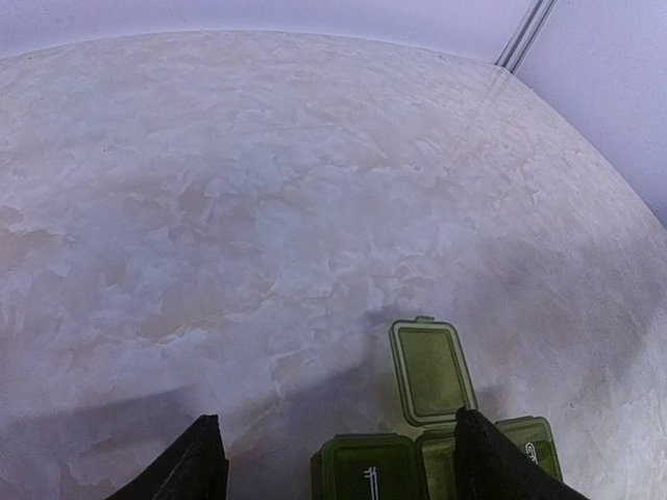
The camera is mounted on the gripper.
| depth at the dark green containers at (365,467) | 0.089 metres. |
| dist the dark green containers at (365,467) to the spot at pixel (62,91) | 0.268 metres. |
| viewer distance to the spot at pixel (45,90) | 0.178 metres. |
